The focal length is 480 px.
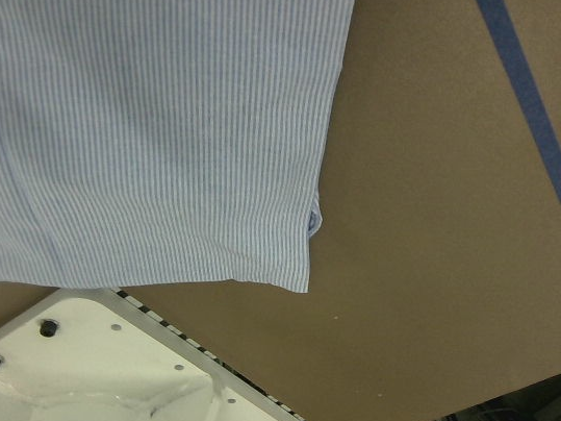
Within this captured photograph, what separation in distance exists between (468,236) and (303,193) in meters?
0.111

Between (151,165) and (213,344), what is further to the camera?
(213,344)

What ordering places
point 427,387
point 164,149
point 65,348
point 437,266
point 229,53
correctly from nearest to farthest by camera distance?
point 229,53
point 164,149
point 437,266
point 65,348
point 427,387

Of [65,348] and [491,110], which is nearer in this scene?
[491,110]

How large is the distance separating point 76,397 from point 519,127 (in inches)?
14.84

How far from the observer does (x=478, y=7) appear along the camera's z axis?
8.48 inches

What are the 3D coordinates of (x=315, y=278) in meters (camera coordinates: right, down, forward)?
(0.023, 0.045, 0.317)

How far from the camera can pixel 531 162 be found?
0.882ft

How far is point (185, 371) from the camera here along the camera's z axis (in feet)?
1.213

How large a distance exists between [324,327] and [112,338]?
0.499ft

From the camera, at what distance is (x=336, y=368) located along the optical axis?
0.382 metres

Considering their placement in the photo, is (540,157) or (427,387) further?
(427,387)

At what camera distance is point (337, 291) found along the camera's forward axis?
1.070ft

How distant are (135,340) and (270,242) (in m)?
0.135

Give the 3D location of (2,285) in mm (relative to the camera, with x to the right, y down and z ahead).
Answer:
(-180, 48, 305)

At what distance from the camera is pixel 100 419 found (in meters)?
0.387

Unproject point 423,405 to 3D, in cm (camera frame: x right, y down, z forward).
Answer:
(12.3, 16.9, 42.2)

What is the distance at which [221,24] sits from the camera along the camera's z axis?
0.210m

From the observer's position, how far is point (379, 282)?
0.323 meters

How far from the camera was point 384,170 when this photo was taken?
266 mm

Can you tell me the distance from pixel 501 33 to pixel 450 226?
0.115 m

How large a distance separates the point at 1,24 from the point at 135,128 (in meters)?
0.071

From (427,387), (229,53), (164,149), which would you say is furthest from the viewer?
(427,387)
